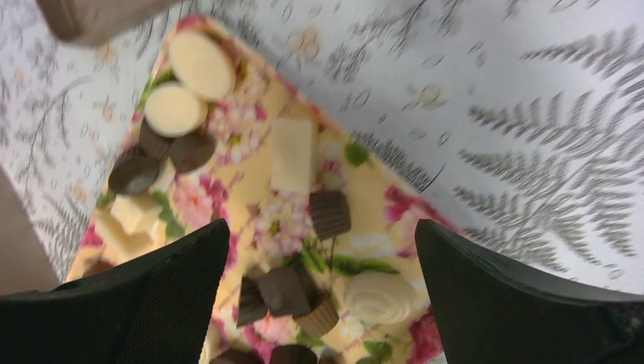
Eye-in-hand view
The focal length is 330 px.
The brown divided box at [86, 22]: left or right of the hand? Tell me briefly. Left, judging by the image.
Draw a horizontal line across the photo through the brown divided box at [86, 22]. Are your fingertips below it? Yes.
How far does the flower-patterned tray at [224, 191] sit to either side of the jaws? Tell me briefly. 60 mm to the left.
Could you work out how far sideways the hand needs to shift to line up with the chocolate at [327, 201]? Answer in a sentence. It comes to 2 mm to the right.
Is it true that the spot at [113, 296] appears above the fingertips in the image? No.
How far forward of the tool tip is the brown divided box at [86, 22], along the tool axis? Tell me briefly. Around 131 mm to go.
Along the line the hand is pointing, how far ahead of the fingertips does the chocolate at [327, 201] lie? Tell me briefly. 17 mm from the fingertips.
